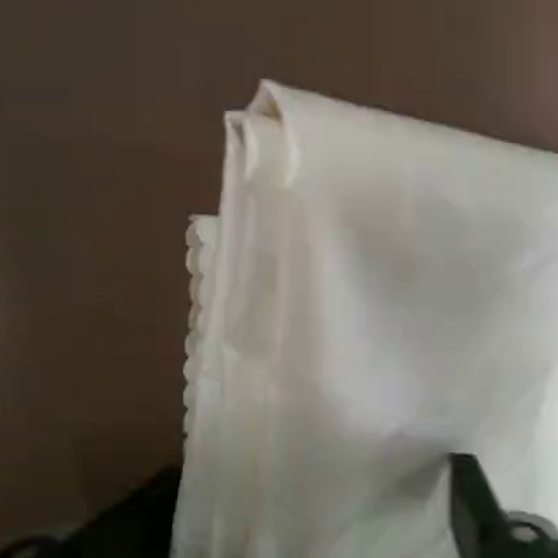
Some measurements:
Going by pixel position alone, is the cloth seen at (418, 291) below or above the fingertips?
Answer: above
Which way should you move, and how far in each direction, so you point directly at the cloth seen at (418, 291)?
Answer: right 26 mm, then up 55 mm
